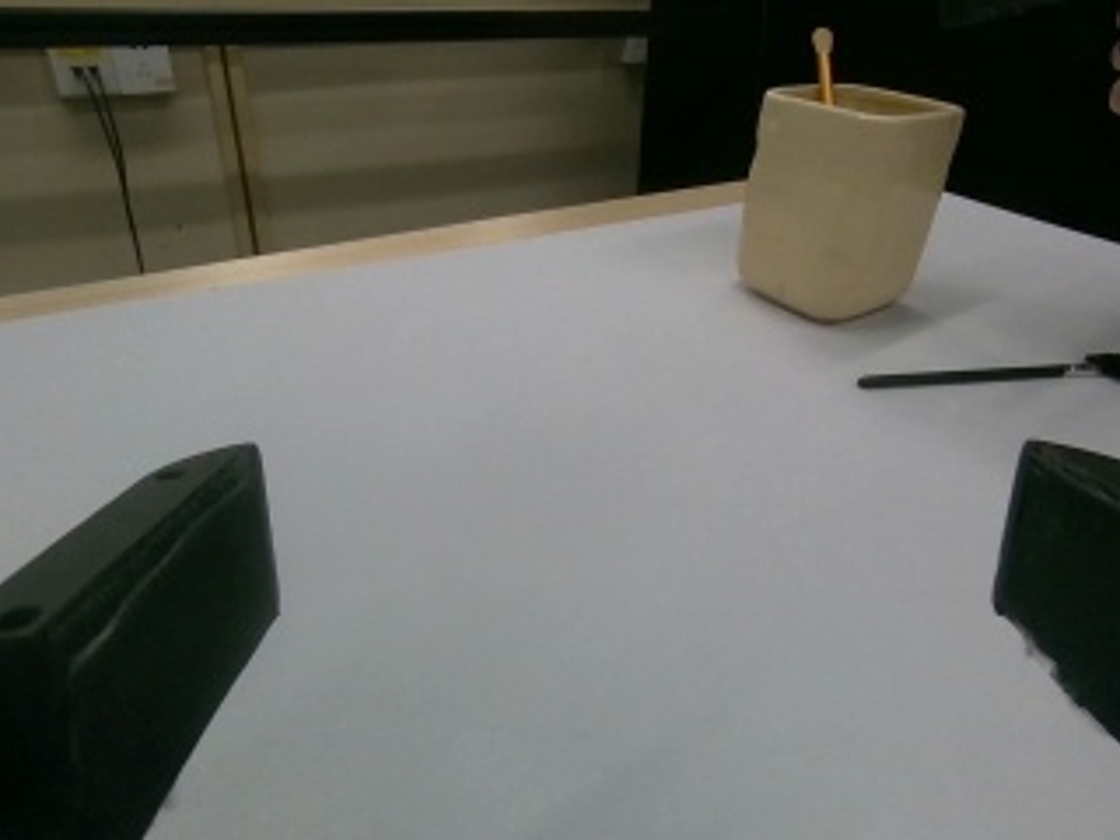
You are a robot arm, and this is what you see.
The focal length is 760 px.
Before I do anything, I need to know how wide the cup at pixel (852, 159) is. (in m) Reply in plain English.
Just about 0.097 m.
